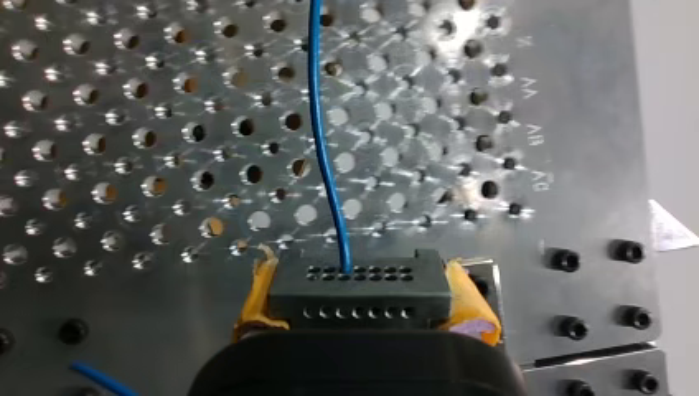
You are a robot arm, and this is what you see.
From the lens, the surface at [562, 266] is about 21.8 cm away.
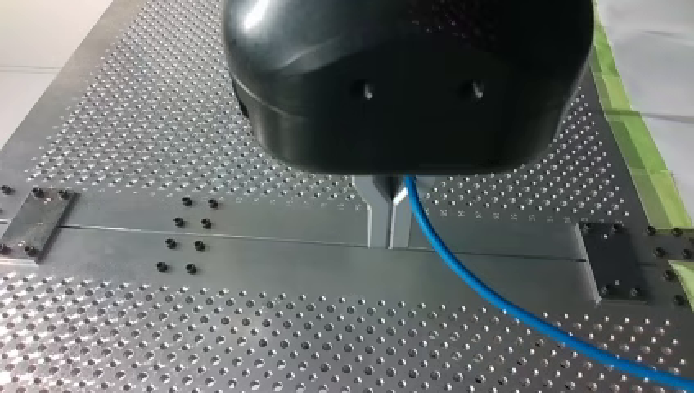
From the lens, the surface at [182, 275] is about 51.1 cm away.
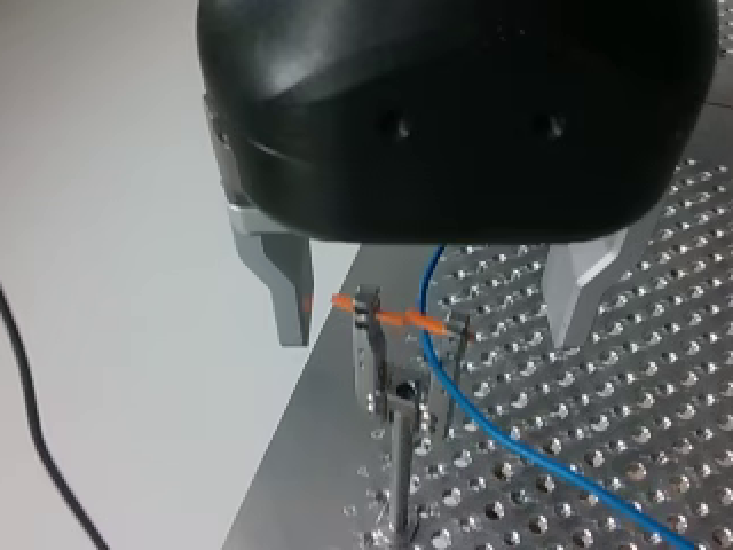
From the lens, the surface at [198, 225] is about 44.3 cm away.
